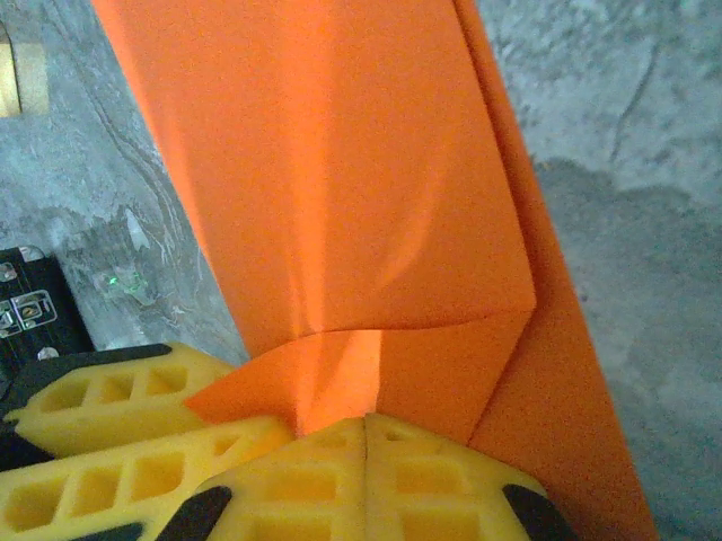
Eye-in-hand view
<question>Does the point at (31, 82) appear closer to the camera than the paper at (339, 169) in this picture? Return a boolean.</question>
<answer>False</answer>
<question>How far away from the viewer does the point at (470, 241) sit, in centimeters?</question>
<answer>6.0 cm</answer>
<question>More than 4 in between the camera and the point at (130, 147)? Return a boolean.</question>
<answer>True</answer>
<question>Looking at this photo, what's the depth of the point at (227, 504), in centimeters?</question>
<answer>6.0 cm</answer>
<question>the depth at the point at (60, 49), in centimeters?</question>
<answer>17.0 cm</answer>
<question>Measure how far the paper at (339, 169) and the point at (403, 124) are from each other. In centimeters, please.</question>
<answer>1.6 cm</answer>
